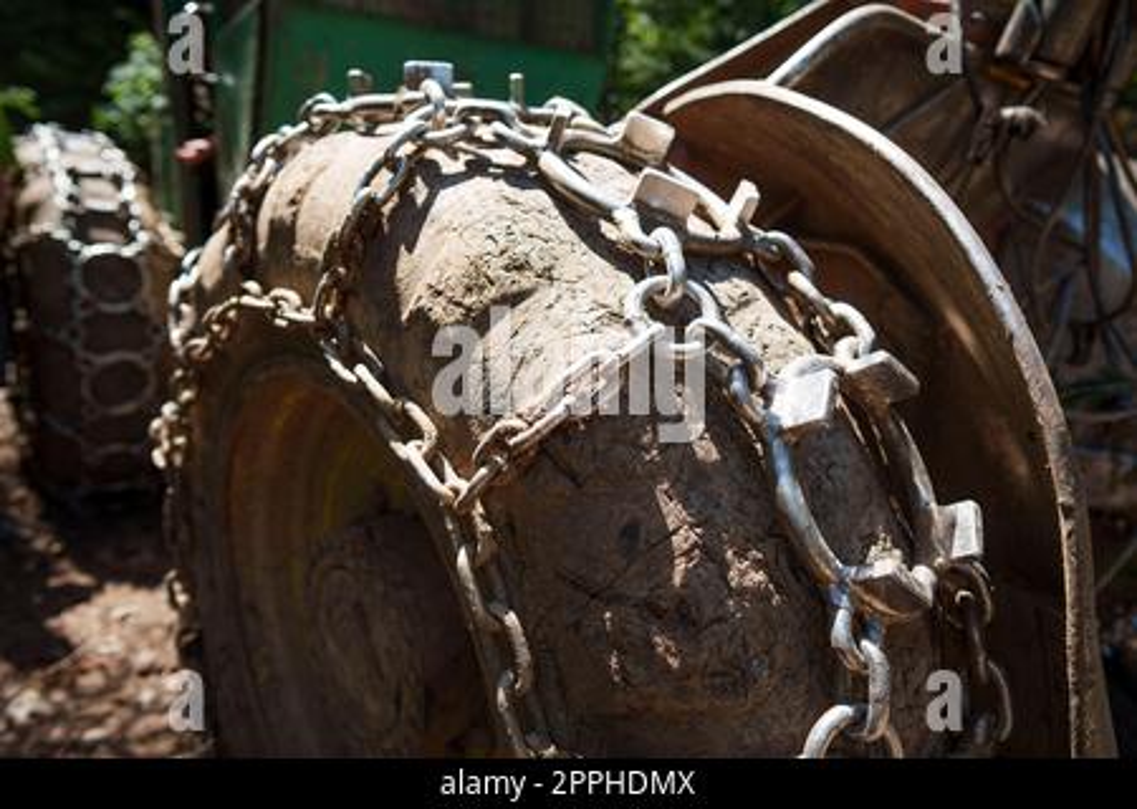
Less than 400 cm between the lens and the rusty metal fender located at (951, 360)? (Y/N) Y
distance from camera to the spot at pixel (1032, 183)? 246.5 cm, roughly.
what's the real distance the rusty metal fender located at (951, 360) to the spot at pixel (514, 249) It comes to 48.6 cm.
